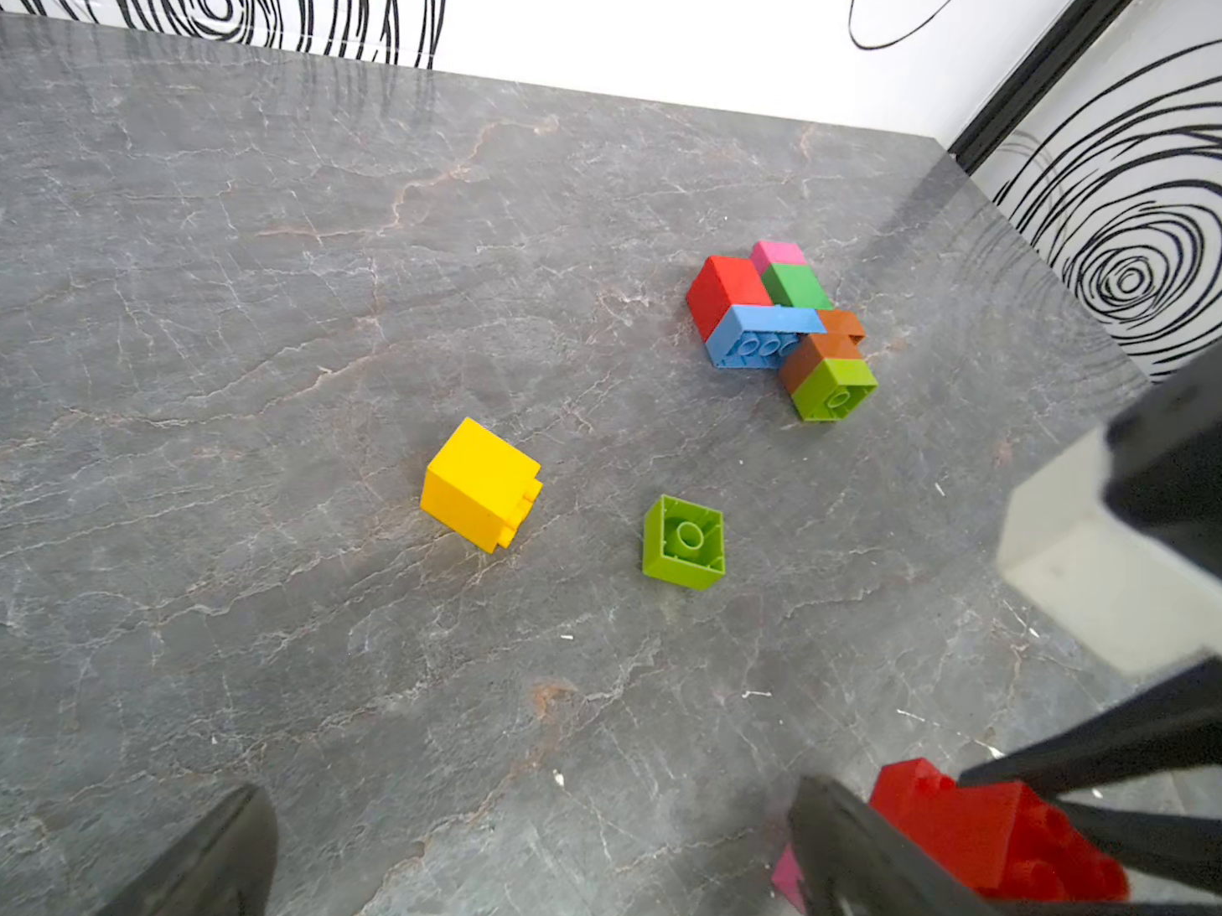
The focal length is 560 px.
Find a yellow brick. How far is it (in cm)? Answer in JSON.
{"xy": [479, 489], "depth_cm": 23.0}
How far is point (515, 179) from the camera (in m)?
0.388
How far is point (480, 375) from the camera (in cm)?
30.0
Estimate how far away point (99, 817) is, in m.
0.176
